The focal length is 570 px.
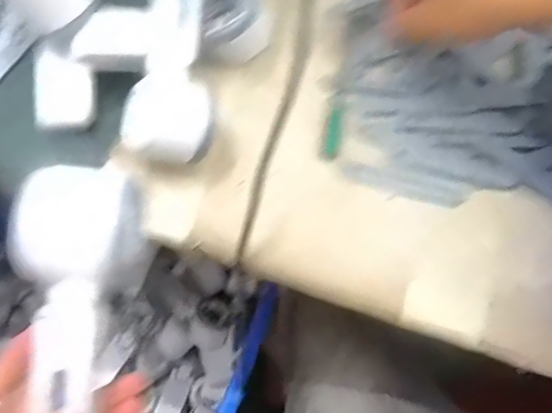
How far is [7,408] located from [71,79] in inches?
9.99

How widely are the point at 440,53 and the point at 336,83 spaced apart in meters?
0.088

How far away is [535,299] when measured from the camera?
44.2 cm

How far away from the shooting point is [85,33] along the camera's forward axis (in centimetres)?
42.3

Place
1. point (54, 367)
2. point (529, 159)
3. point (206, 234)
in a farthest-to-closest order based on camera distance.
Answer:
point (529, 159)
point (206, 234)
point (54, 367)

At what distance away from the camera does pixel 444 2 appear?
1.404 ft

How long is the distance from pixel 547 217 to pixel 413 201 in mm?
93

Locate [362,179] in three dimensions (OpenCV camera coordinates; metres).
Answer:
(0.064, -0.020, 0.460)

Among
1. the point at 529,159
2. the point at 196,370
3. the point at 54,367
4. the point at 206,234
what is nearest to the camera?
the point at 54,367

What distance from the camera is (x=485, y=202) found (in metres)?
0.459

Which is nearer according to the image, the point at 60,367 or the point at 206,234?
the point at 60,367

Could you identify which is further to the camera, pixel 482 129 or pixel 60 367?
pixel 482 129

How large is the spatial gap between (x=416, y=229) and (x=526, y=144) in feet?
0.364

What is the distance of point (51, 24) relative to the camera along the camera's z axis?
0.412 meters

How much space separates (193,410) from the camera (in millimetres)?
864

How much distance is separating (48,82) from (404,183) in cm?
28.8

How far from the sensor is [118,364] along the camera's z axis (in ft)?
2.587

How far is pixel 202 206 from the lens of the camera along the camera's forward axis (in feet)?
1.406

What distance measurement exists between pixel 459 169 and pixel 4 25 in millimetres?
394

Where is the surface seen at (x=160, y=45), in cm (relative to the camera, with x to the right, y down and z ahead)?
(-9.5, -13.1, 45.8)

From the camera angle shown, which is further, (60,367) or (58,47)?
(58,47)

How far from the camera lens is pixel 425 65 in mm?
493

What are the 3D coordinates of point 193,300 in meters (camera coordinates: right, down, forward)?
(-0.126, 0.142, 0.842)
